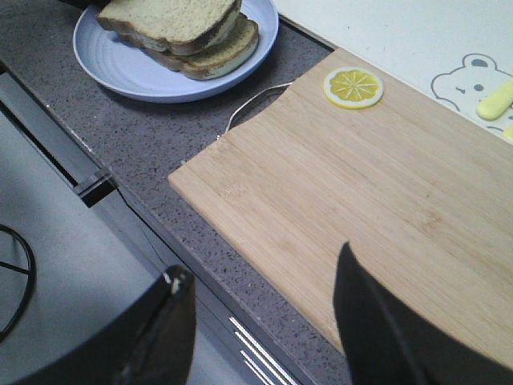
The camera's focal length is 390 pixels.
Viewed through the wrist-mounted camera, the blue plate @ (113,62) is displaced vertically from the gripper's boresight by 1.6 inches up.
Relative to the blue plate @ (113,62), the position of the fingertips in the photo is lower.
